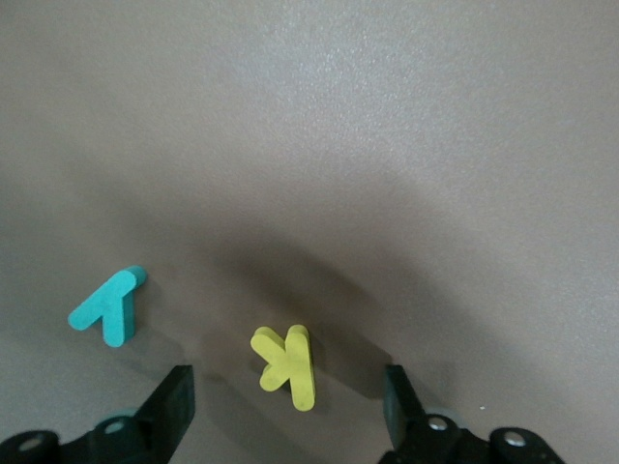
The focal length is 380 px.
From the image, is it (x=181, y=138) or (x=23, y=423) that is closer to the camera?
(x=181, y=138)

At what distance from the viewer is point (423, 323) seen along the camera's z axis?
143mm

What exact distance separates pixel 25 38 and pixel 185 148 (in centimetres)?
6.7

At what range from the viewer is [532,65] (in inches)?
4.87

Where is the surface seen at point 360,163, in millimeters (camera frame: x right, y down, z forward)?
(17, -26, 133)

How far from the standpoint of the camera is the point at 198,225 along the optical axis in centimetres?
14.1

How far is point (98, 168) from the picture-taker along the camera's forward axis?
0.140m

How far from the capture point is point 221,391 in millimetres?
154

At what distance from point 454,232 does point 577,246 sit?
0.045 m

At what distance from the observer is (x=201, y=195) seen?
0.456ft

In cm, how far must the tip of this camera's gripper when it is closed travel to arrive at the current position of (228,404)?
2.7

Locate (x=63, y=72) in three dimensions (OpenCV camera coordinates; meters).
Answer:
(-0.090, -0.059, 0.134)

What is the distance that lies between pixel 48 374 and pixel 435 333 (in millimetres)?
162

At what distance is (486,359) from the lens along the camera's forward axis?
5.68 inches

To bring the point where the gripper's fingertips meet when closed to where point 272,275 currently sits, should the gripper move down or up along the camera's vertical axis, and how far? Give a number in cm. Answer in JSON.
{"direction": "up", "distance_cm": 4.7}

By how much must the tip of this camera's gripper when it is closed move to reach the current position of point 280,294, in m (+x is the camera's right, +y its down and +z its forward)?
(-0.002, -0.040, -0.020)

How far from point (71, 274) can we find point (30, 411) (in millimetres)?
68

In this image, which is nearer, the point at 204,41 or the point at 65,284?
the point at 204,41

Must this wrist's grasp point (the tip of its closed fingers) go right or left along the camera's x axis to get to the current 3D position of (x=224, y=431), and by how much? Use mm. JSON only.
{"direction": "left", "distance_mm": 27}

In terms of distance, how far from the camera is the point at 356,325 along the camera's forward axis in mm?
145

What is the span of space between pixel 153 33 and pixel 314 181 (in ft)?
0.249

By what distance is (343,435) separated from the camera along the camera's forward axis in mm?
154

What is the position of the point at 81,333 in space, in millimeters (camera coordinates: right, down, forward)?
(-95, 40, 153)

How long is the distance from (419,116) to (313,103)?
0.037 m
